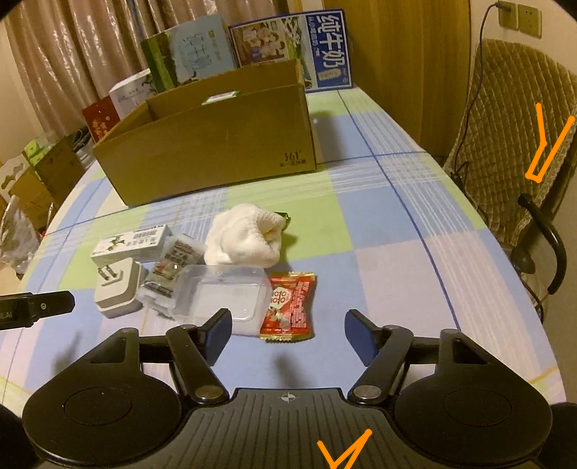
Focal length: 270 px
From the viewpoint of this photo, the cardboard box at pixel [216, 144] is 33 cm away.
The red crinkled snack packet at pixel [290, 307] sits 21 cm from the camera.
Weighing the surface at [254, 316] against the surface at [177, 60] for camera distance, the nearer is the surface at [254, 316].
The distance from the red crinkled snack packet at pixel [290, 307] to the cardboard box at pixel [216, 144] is 24 cm.
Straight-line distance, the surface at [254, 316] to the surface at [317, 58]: 62 cm.
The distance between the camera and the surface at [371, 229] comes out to 28 cm.
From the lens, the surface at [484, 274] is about 21 cm away.
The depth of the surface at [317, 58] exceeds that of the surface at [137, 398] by 49 cm.
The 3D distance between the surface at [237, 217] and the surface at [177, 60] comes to 52 cm.
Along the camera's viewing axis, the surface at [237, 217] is 25 cm out.
